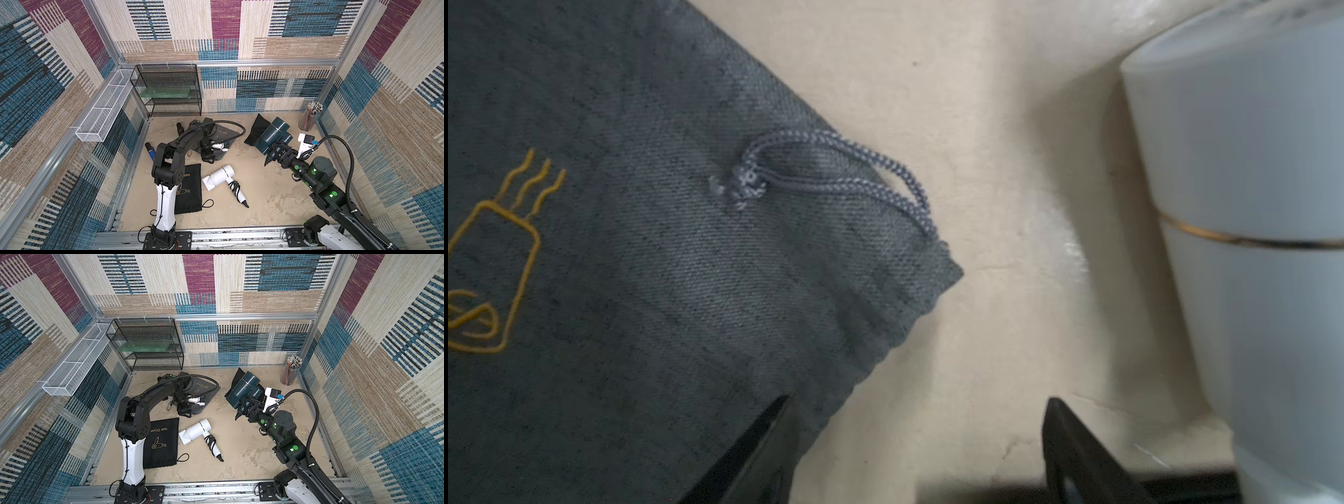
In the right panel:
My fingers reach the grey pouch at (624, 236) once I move 0.093m left, 0.032m up and 0.034m forward.
